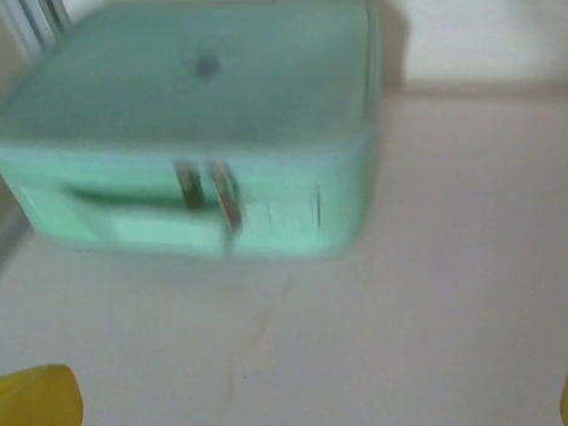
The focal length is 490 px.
The surface at [505, 63] is how far from the camera? Tell me briefly.
The surface at [505, 63] sits about 17.2 inches away.
closer to camera: the surface at [470, 70] or the surface at [99, 53]? Tell me briefly.
The closer one is the surface at [99, 53].
Give me the range from the camera to the surface at [54, 120]. Tell me briefly.
About 12.1 inches from the camera.
